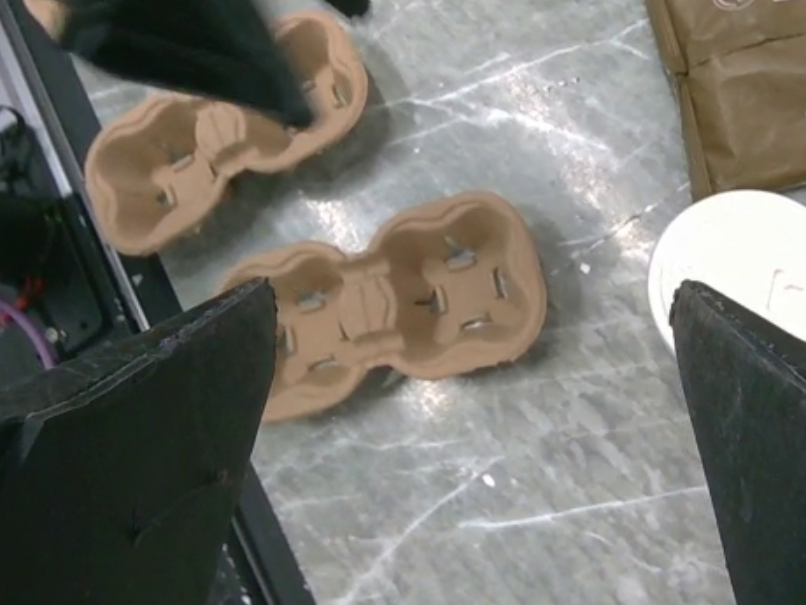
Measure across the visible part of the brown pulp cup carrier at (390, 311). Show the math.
Actual size: about 8.5 cm
Edge pixels: (371, 240), (408, 376)
Size in pixels = sqrt((408 - 371)^2 + (376 - 240)^2) = 141 px
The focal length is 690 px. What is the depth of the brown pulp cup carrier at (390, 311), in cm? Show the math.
Depth = focal length * actual size / size in pixels = 690 * 8.5 / 141 = 41.6 cm
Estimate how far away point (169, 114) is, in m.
0.489
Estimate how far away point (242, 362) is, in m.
0.128
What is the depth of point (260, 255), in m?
0.450
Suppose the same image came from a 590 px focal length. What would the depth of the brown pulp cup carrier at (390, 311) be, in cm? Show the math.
Depth = focal length * actual size / size in pixels = 590 * 8.5 / 141 = 35.6 cm
